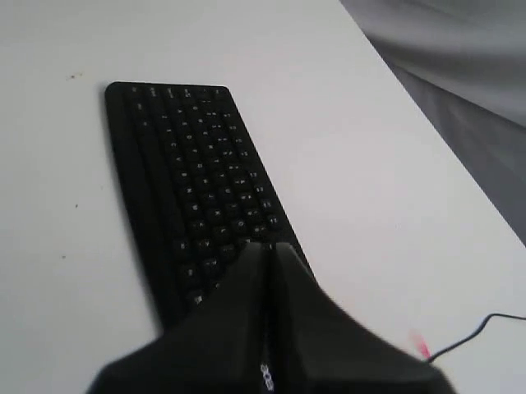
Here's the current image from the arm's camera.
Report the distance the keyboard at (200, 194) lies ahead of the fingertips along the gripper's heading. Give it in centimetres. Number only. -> 25.0
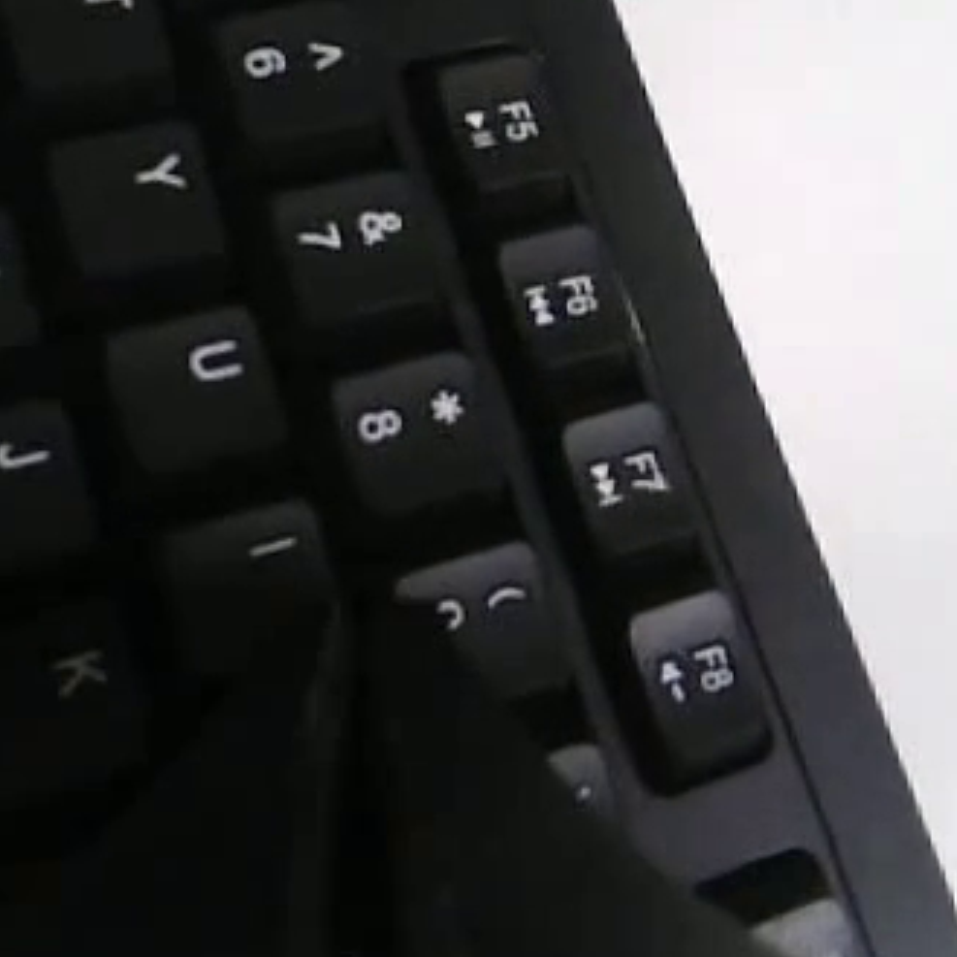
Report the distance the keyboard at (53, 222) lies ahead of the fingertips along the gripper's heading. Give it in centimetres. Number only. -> 2.9
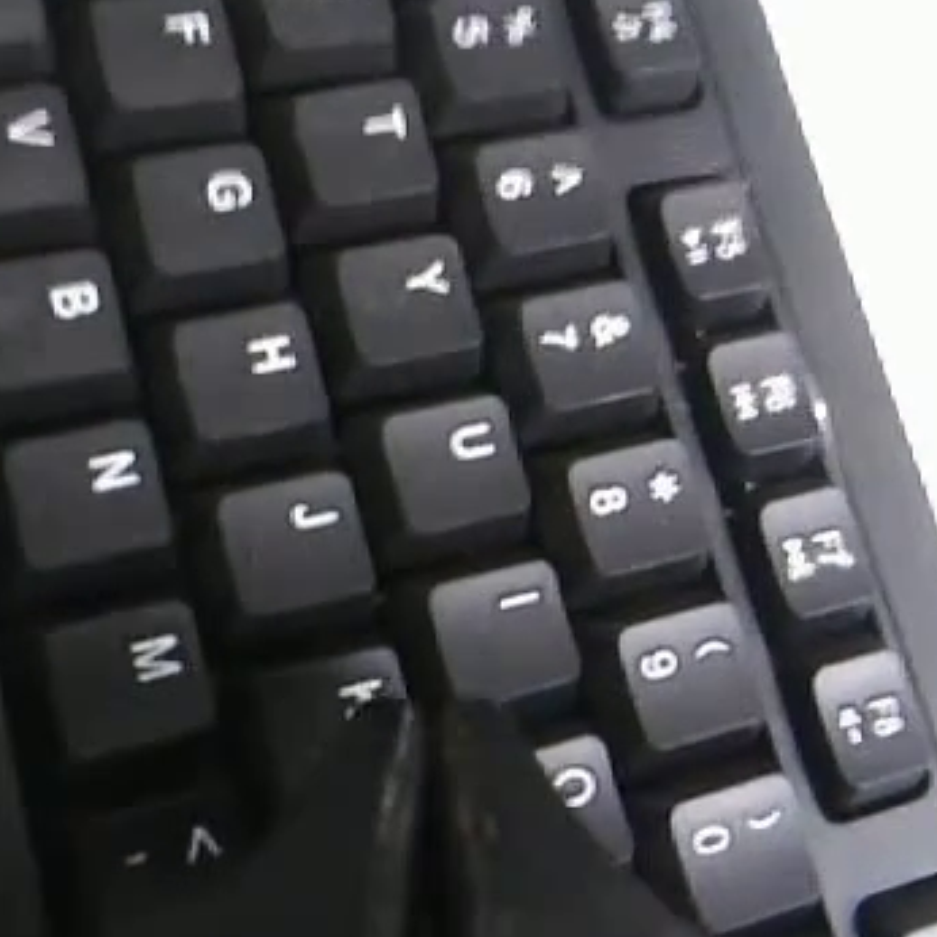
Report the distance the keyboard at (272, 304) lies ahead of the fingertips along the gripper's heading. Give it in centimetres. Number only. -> 4.1
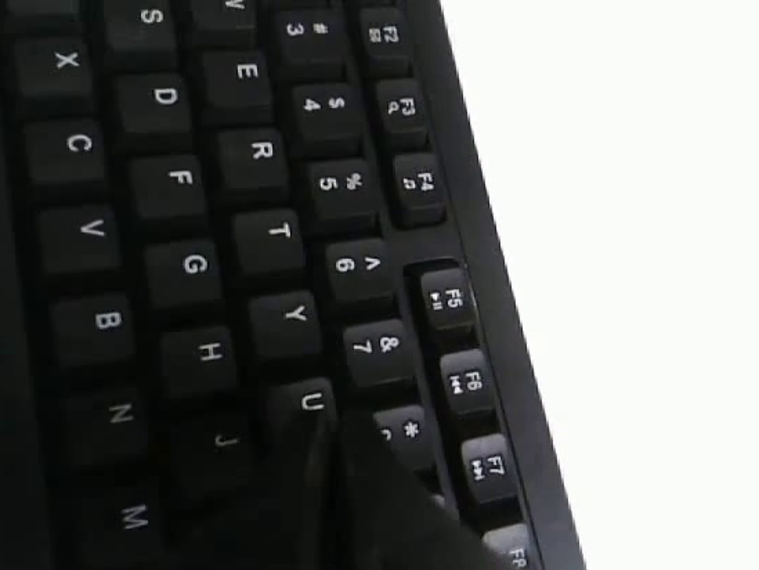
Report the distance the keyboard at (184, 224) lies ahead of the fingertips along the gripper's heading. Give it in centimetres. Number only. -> 4.1
